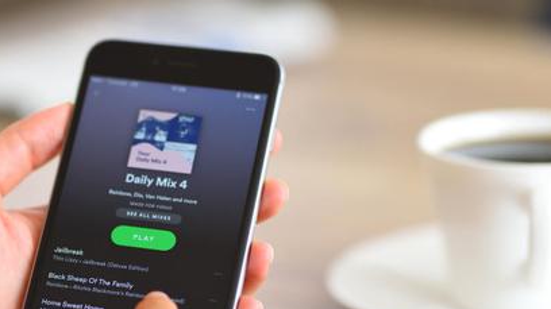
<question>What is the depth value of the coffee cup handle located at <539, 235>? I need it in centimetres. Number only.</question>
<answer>72.5</answer>
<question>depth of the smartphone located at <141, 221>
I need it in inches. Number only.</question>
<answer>27.8</answer>
